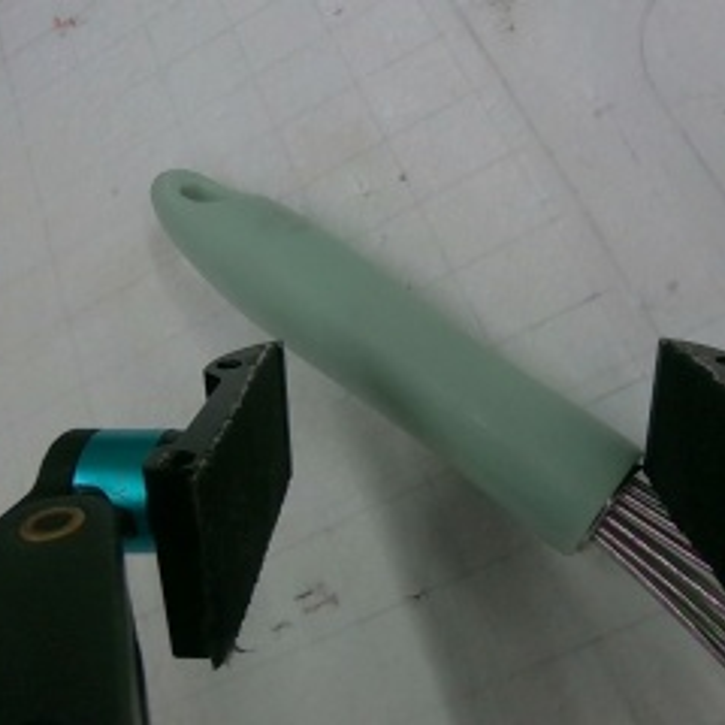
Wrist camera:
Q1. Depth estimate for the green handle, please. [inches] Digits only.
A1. 4.1

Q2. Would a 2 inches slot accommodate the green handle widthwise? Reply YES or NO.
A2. YES.

